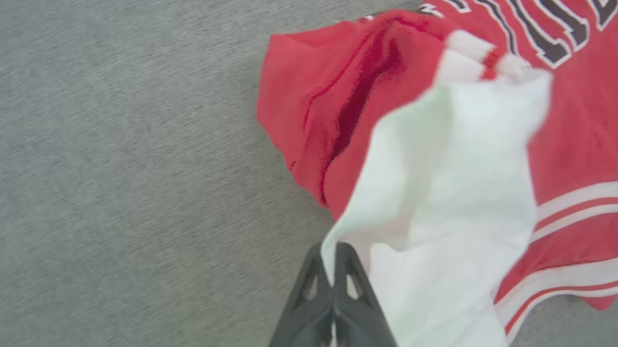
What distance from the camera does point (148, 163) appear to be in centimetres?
19.3

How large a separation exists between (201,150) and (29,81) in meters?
0.106

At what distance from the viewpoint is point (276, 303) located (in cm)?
18.4

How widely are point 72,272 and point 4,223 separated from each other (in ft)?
0.152

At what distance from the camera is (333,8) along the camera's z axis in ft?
0.682

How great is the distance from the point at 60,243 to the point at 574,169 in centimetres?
25.8

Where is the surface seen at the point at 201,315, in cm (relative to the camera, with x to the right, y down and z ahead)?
(-5.5, 7.4, 18.3)

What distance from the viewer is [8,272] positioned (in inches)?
7.37

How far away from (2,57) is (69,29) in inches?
1.63

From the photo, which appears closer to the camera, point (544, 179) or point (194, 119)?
point (544, 179)

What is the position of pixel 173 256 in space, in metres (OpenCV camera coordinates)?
(-0.070, 0.044, 0.186)

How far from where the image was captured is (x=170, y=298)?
0.602 feet

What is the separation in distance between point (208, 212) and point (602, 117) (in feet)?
0.658

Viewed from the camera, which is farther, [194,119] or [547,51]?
[194,119]

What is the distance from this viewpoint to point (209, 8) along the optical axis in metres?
0.209

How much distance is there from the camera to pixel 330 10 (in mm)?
208

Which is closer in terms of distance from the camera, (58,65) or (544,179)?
(544,179)

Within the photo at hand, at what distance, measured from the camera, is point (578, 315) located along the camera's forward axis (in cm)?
19.2

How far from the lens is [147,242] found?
18.7cm

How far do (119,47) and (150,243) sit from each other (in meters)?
0.111

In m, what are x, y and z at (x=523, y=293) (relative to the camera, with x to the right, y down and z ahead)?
(0.116, 0.065, 0.177)
